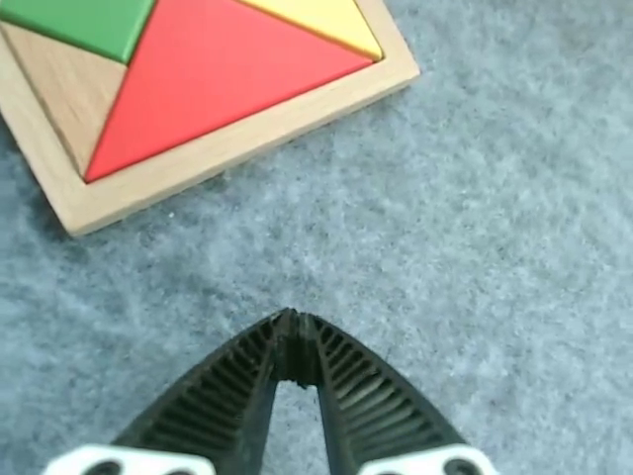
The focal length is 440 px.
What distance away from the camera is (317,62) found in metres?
0.14

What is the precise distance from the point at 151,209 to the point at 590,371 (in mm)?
164

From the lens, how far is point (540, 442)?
15.6 cm

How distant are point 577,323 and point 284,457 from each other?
116mm

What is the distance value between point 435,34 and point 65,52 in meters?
0.12

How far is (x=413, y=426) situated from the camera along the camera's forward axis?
0.271 ft

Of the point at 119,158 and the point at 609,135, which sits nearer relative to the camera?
the point at 119,158

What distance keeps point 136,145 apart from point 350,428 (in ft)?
0.30

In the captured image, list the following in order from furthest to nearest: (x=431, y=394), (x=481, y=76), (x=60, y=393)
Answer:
(x=481, y=76) > (x=431, y=394) > (x=60, y=393)

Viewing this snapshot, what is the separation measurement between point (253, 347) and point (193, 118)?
2.68 inches

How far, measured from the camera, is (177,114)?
127 millimetres

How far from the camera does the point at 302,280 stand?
14.1 centimetres

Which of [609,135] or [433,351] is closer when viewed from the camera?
[433,351]

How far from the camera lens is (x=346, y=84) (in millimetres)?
145

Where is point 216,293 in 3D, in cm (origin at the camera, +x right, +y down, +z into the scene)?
(-3.3, 1.7, 13.3)

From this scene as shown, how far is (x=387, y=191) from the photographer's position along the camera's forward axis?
6.04 inches

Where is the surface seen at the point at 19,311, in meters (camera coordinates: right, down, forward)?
(-0.082, 0.019, 0.118)

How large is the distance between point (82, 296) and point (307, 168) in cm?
7.6

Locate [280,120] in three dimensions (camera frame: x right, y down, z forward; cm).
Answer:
(-1.5, -3.6, 13.7)

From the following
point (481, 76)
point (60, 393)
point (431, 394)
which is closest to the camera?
point (60, 393)

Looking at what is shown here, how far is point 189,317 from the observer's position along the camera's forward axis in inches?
5.13

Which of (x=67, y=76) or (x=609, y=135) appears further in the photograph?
(x=609, y=135)

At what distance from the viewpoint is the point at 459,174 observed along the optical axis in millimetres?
163
